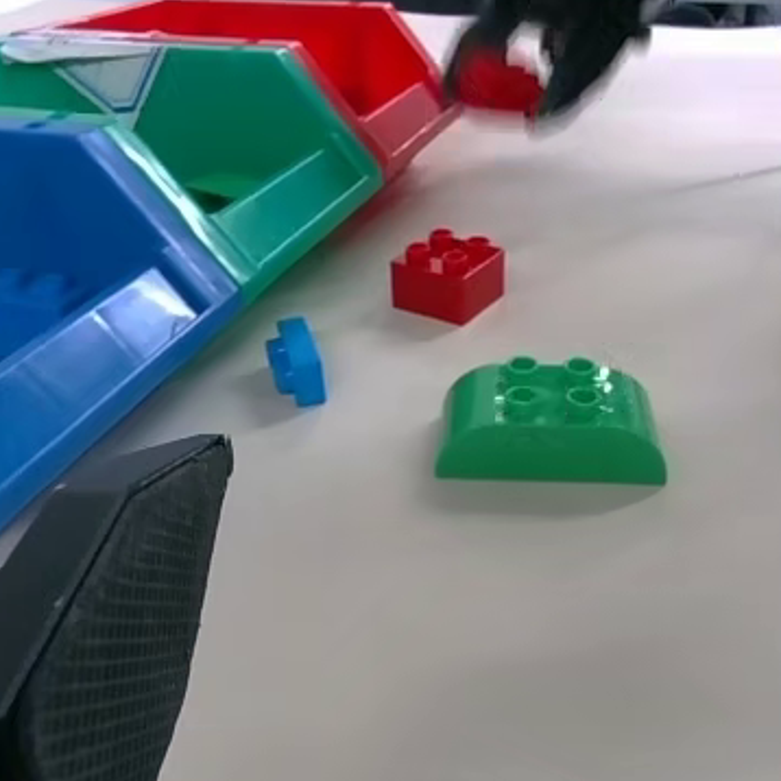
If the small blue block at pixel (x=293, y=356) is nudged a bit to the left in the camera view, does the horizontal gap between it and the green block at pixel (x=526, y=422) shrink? no
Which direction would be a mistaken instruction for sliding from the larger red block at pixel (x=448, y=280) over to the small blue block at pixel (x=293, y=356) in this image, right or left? right
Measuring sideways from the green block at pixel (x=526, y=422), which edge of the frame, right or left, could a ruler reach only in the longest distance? left
